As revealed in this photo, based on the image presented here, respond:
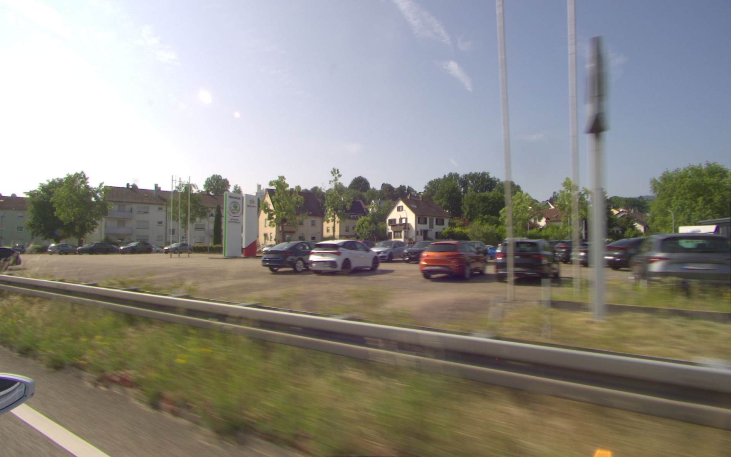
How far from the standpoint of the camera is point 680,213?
53017mm

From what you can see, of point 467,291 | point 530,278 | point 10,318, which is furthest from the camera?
point 530,278

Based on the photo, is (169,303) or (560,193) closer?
(169,303)

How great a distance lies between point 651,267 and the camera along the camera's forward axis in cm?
850

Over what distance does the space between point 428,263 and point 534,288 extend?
3.70 m

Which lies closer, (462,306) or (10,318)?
(10,318)

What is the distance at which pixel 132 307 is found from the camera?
196 inches

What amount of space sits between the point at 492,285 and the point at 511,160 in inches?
188

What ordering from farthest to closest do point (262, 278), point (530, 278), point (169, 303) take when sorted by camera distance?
1. point (262, 278)
2. point (530, 278)
3. point (169, 303)

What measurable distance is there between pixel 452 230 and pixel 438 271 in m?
62.9

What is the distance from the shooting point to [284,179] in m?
57.9

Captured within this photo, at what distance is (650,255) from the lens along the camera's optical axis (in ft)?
29.3

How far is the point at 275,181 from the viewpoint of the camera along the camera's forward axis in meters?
57.4

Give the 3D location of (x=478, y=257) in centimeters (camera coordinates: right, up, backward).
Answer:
(456, -84, -1516)

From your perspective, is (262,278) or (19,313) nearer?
(19,313)

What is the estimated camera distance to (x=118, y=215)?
6795 centimetres

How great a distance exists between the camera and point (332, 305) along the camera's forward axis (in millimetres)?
9996

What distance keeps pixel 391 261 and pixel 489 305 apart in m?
17.8

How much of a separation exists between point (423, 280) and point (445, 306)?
5.33 m

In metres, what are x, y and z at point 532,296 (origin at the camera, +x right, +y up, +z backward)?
(4.44, -1.56, -9.94)

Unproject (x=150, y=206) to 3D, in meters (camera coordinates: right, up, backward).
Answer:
(-41.23, 5.26, -71.70)

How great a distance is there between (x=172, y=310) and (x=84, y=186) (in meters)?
68.1

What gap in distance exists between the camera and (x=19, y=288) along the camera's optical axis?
7168 millimetres
